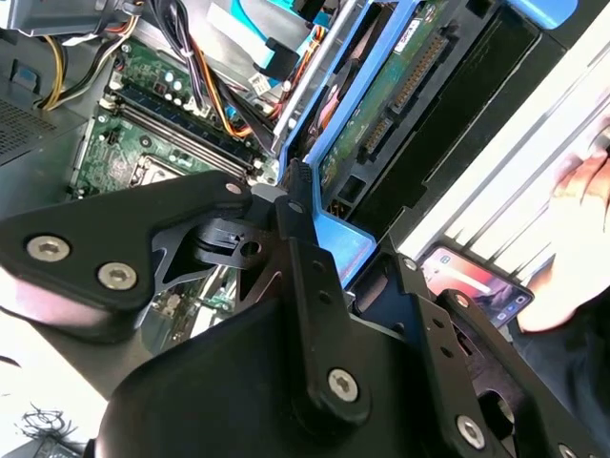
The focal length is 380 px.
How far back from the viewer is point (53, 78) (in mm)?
351

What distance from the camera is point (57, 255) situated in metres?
0.064

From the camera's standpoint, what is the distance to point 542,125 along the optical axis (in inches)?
14.88

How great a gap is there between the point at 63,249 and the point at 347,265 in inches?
3.66

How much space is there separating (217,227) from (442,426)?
69mm

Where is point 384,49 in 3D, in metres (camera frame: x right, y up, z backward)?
(0.029, 0.065, -0.137)

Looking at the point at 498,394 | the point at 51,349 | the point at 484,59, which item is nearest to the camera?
the point at 51,349

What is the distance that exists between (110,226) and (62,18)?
8.97 inches

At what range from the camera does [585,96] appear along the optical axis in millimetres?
364

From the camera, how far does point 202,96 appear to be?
310 millimetres

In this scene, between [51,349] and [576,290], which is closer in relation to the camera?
[51,349]

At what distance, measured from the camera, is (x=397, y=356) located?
0.283 ft

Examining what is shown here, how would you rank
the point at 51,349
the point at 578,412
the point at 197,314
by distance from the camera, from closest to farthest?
the point at 51,349, the point at 197,314, the point at 578,412

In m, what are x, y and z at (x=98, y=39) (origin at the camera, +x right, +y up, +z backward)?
(-0.184, 0.167, -0.334)

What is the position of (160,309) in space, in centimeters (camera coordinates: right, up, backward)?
(-16.6, -9.6, -43.4)

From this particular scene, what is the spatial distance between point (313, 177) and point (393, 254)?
0.141 feet

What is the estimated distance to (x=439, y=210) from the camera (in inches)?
16.78

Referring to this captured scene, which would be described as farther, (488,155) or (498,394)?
(488,155)

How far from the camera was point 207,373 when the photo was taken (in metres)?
0.061

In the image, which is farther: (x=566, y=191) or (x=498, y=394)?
(x=566, y=191)

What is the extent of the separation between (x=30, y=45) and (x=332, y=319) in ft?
1.338

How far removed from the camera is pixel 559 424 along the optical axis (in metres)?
0.084

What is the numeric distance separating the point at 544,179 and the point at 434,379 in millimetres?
415
